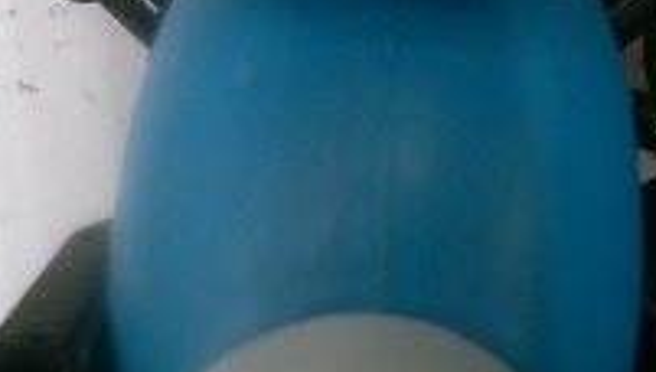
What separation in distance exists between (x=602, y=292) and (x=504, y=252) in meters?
0.013

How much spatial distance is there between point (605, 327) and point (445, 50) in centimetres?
3.3

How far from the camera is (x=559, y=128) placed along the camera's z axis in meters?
0.074

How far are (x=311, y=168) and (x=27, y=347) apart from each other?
35mm

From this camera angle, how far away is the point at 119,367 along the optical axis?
79 millimetres

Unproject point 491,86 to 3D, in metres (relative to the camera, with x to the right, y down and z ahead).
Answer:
(0.016, -0.010, 0.072)

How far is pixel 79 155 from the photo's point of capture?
0.281 m

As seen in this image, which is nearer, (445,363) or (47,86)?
(445,363)

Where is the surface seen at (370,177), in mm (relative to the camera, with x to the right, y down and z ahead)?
(4, -1, 70)

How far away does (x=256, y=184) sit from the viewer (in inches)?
2.78

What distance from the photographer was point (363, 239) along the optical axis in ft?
0.228

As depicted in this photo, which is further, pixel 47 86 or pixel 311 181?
pixel 47 86

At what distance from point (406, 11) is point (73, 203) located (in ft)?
0.797

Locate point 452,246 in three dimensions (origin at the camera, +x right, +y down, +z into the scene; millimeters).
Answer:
(12, 6, 70)

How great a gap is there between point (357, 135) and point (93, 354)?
38mm

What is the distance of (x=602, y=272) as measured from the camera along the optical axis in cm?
7.5

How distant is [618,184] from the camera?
0.078 m

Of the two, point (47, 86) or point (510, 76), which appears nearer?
point (510, 76)

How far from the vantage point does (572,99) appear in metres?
0.075

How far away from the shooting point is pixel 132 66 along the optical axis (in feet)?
0.899

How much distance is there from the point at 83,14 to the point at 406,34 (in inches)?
8.90
